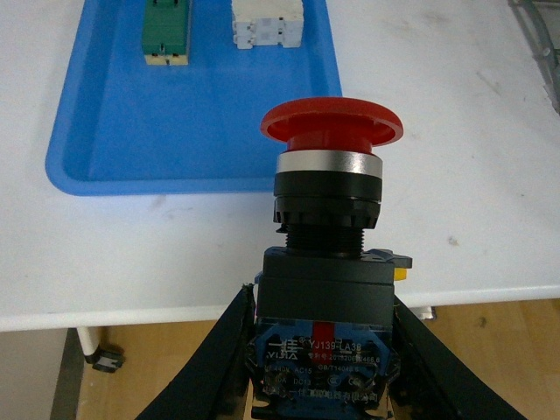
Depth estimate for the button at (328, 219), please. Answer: about 8.2 cm
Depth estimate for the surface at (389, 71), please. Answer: about 40.0 cm
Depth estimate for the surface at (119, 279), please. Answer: about 28.4 cm
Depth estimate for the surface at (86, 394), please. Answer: about 91.4 cm
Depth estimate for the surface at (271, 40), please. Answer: about 39.3 cm
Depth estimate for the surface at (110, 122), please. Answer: about 34.2 cm
